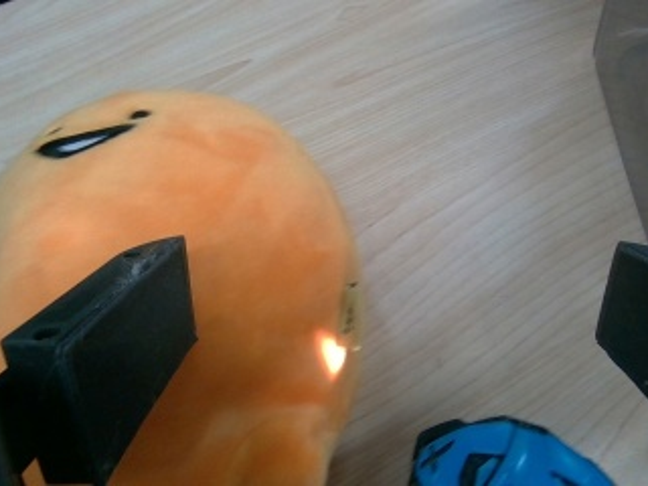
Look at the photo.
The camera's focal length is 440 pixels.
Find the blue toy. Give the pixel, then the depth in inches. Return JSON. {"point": [503, 456], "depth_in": 5.1}
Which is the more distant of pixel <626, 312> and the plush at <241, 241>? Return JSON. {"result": "plush at <241, 241>"}
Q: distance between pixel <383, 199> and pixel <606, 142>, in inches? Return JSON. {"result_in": 4.3}
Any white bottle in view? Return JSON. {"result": false}
